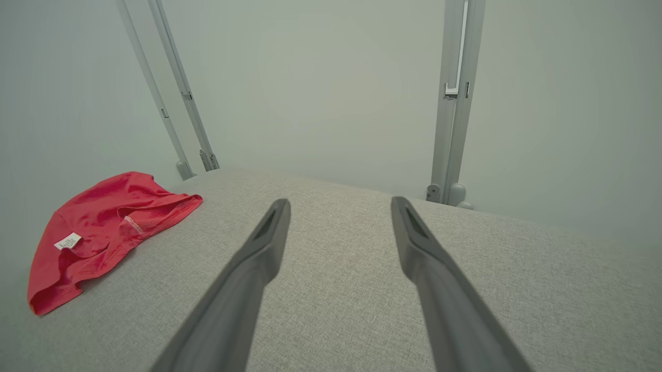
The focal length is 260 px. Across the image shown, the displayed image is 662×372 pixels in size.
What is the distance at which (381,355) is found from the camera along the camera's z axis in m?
0.216

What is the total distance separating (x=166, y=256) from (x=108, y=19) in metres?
0.892

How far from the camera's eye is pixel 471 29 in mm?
516

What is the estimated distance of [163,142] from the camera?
1001 mm

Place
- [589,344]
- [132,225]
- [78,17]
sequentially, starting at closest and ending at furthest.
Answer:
[589,344], [132,225], [78,17]

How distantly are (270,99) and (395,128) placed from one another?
443 millimetres

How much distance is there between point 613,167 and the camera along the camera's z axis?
0.493m

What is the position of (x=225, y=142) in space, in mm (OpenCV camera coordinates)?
(-463, -187, 1108)

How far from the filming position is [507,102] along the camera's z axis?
1.783 ft

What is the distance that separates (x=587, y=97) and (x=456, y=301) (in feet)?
2.101

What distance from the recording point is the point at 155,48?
36.07 inches

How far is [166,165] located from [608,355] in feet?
4.075

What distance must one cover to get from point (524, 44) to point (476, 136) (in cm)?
20.2

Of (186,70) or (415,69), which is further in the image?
(186,70)

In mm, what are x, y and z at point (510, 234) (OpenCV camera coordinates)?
(240, 66, 339)

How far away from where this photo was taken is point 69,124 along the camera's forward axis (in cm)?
73.9

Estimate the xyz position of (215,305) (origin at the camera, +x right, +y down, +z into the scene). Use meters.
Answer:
(-0.028, 0.029, 0.062)

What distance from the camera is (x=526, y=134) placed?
1.808 ft

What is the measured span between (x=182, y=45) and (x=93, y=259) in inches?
35.86

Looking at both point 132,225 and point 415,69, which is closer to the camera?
point 132,225

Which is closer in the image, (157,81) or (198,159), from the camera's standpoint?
(157,81)

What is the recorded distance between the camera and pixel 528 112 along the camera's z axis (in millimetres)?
531

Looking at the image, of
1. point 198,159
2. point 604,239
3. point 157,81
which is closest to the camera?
point 604,239
